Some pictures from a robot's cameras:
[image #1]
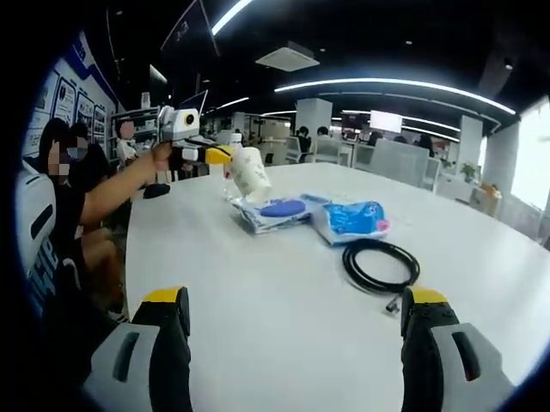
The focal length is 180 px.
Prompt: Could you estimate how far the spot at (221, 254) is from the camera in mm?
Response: The spot at (221, 254) sits about 278 millimeters away.

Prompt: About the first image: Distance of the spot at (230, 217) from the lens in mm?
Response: The camera is 400 millimeters from the spot at (230, 217).

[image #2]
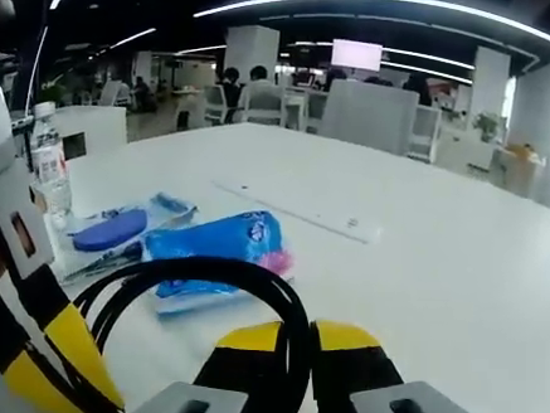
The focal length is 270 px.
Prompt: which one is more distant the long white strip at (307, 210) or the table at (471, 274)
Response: Looks like the long white strip.

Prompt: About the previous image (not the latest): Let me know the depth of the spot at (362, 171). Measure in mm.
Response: Around 1033 millimeters.

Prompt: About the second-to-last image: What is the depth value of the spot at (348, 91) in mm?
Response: It's about 4338 millimeters away.

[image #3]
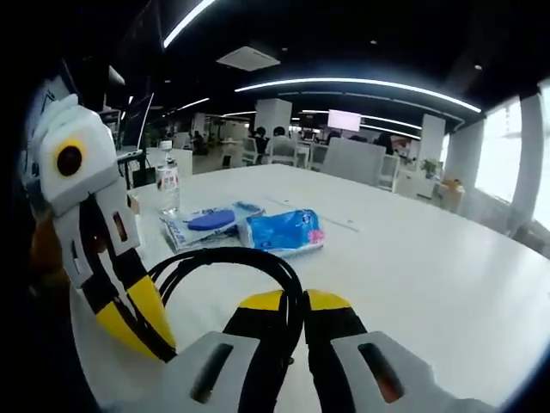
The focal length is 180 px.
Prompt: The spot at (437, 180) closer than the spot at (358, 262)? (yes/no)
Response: No.

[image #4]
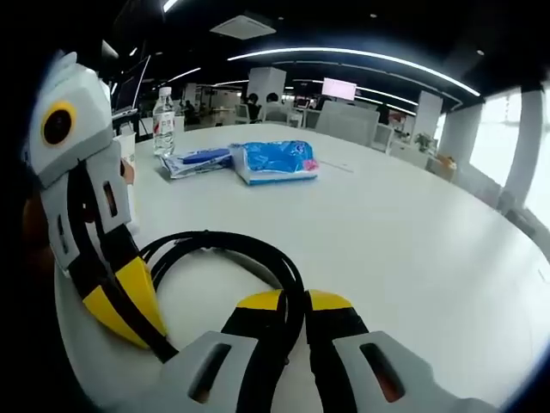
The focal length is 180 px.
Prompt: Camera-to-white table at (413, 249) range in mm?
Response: It's roughly 204 millimeters from the lens.

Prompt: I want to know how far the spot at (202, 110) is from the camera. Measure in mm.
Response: The depth is 4439 millimeters.

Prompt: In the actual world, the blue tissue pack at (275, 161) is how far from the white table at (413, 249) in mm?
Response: Around 250 millimeters.

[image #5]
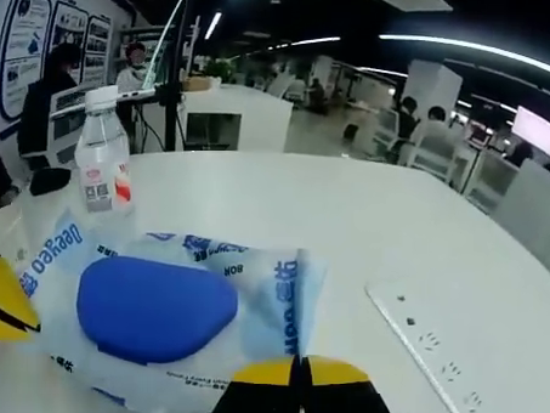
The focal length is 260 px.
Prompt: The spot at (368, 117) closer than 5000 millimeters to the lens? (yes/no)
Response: Yes.

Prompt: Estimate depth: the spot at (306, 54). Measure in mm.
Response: That's 4809 millimeters.

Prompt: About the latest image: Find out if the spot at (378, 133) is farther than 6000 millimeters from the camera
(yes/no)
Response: No.

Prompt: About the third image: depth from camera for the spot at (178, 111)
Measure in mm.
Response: About 4131 millimeters from the camera.

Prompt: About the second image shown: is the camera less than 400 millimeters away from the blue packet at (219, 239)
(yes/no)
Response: Yes.

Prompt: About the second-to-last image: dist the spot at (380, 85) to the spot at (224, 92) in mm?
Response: The distance is about 4558 millimeters.

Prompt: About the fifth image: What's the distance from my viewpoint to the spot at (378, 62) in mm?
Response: About 4251 millimeters from the camera.

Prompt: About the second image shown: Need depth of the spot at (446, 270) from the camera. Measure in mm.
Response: 285 millimeters or so.

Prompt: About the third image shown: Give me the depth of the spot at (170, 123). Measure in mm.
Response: The depth is 4122 millimeters.

